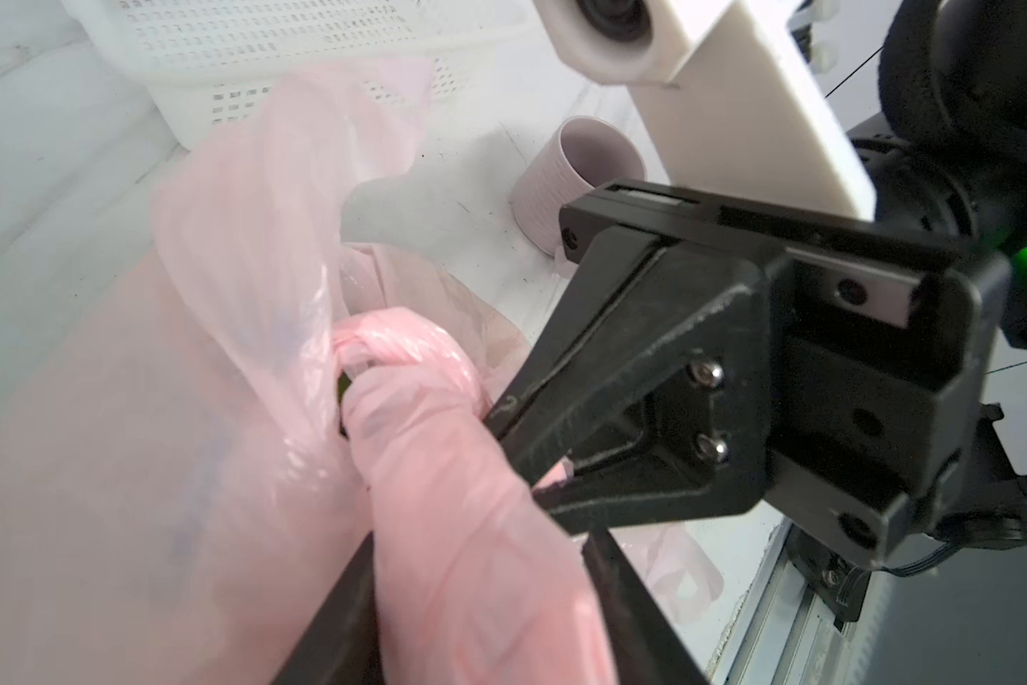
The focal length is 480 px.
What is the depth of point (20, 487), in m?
0.24
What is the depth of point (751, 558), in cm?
38.8
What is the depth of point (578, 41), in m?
0.10
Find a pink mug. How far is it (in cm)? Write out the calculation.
Position in the image: (561, 167)
Edges: (522, 231), (621, 132)
Size in pixels = √((621 − 522)² + (231 − 132)²) = 140 px
Actual size ≈ 12.3 cm
Depth = focal length × actual size ÷ size in pixels = 480 × 12.3 ÷ 140 = 42.2 cm
